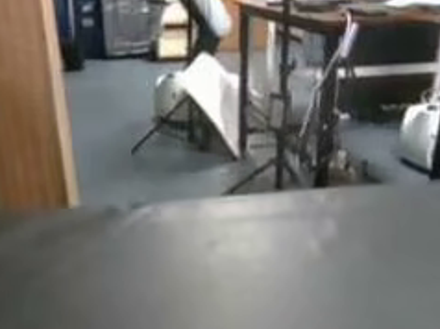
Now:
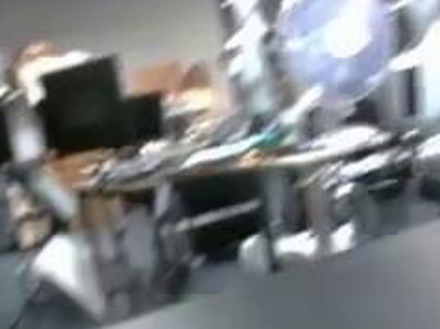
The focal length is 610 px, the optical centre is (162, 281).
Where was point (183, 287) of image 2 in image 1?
[331, 141]
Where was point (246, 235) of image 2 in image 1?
[412, 102]
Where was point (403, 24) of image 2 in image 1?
out of view
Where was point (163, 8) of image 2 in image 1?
out of view
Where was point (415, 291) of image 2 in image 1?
out of view
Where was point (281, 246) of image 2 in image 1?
out of view
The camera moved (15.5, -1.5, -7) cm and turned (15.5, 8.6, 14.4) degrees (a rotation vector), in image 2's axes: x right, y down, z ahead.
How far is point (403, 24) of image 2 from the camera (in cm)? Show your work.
In image 1: out of view, so can't triangulate
Depth by eye ~ 197.9 cm
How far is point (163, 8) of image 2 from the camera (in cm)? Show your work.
In image 1: out of view, so can't triangulate
Depth by eye ~ 634.3 cm
